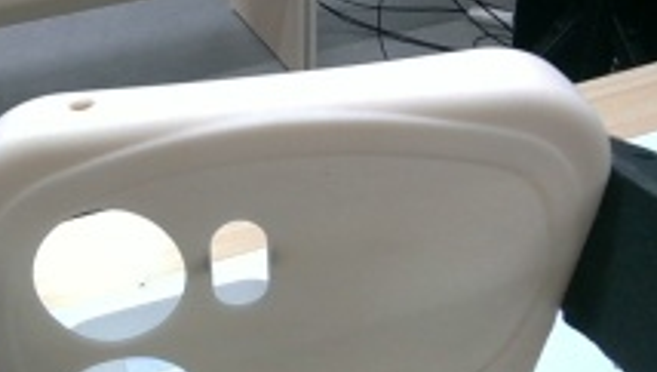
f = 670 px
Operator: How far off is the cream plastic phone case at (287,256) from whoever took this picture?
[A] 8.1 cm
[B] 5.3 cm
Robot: [A] 8.1 cm
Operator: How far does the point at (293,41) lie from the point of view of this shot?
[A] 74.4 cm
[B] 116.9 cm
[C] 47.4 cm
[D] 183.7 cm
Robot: [D] 183.7 cm
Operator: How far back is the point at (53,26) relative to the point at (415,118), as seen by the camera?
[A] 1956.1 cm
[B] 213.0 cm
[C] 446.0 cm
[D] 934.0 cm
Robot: [B] 213.0 cm
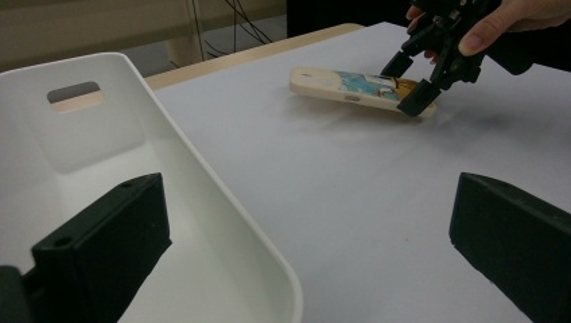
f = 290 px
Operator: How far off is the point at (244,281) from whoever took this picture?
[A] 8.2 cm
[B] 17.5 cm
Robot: [B] 17.5 cm
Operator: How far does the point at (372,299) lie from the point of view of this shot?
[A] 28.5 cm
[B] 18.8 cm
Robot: [B] 18.8 cm
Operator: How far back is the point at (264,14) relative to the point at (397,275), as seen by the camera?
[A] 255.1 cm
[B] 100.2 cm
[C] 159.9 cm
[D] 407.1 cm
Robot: [C] 159.9 cm
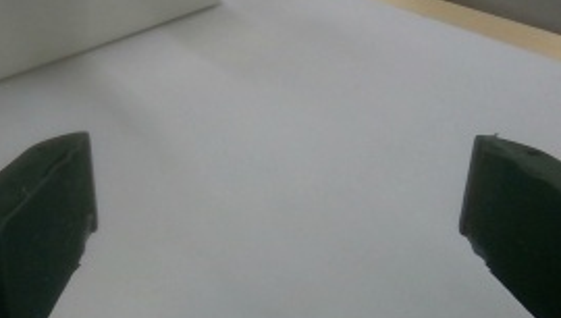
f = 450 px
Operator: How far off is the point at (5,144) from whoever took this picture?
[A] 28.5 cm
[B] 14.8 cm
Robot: [A] 28.5 cm
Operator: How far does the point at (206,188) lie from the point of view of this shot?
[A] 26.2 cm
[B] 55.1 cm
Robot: [A] 26.2 cm
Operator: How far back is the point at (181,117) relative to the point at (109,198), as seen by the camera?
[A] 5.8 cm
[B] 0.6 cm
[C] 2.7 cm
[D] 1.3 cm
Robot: [A] 5.8 cm
